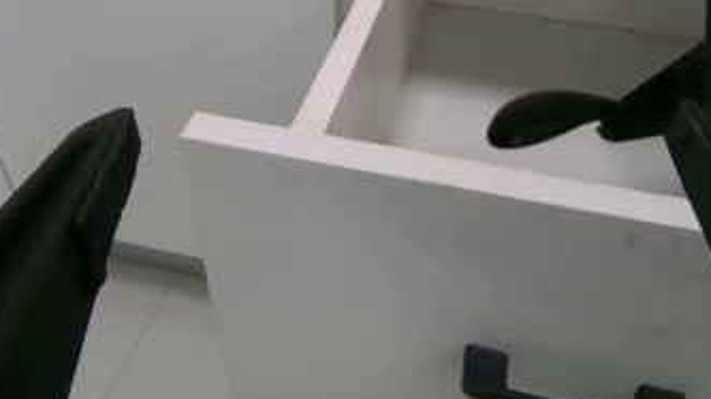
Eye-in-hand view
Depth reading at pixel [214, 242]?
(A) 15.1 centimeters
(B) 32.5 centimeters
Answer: B
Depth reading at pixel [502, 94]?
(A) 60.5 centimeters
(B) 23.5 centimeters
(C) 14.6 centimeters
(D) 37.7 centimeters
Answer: A
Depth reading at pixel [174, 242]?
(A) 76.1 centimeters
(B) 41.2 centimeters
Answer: A
